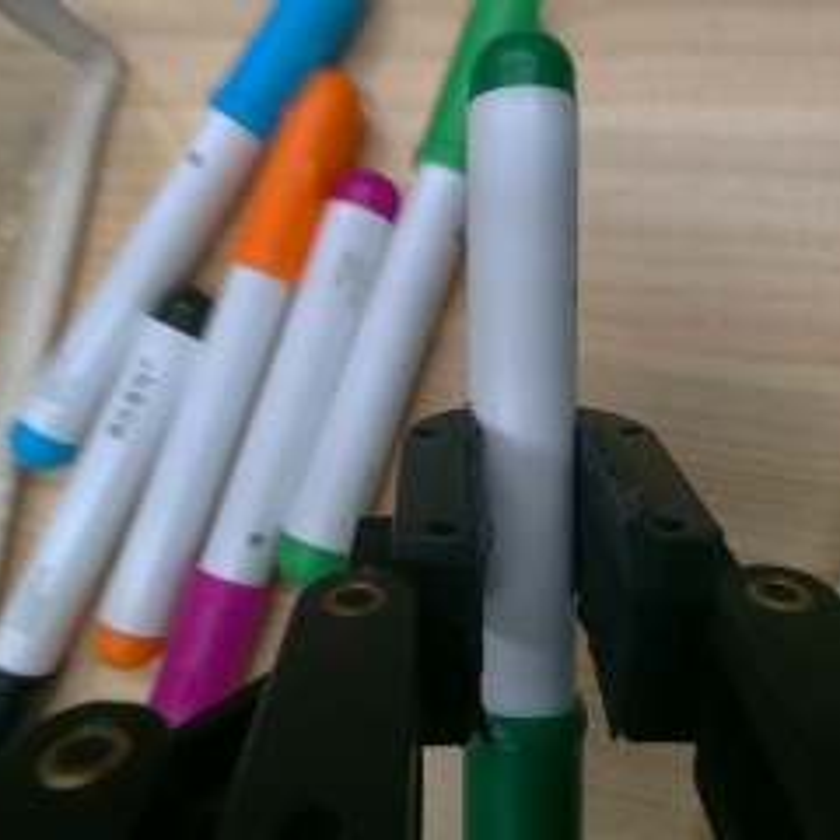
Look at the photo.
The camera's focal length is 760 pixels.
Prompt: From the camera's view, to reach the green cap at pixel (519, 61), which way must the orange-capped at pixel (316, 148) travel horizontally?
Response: Right

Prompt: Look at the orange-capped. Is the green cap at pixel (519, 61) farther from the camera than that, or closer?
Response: Closer

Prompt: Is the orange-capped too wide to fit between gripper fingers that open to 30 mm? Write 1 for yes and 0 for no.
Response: 0

